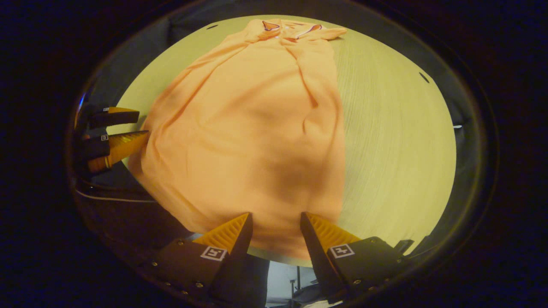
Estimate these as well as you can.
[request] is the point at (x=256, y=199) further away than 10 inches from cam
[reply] no
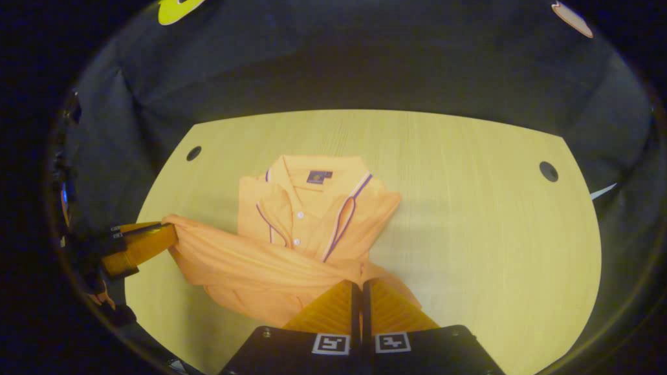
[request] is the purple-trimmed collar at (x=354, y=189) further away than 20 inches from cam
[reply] no
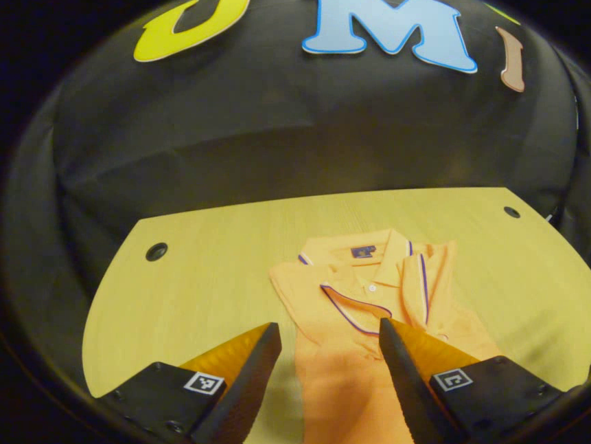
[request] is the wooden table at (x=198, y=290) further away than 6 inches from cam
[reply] yes
